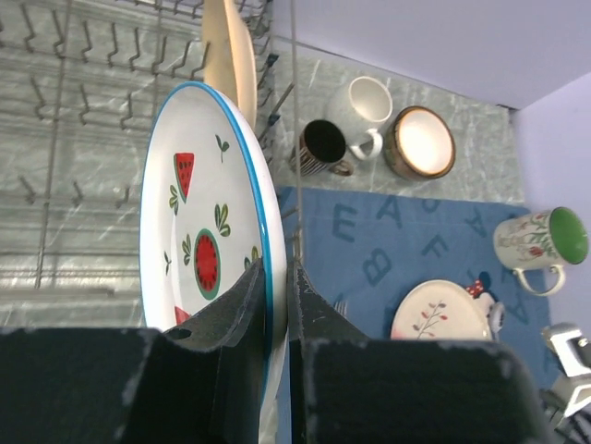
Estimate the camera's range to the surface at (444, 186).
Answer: That's 0.684 metres.
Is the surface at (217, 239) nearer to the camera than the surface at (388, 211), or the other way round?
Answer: The closer one is the surface at (217, 239).
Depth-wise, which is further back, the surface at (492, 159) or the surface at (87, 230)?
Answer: The surface at (492, 159) is deeper.
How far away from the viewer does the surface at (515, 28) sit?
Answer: Maybe 0.599 metres.
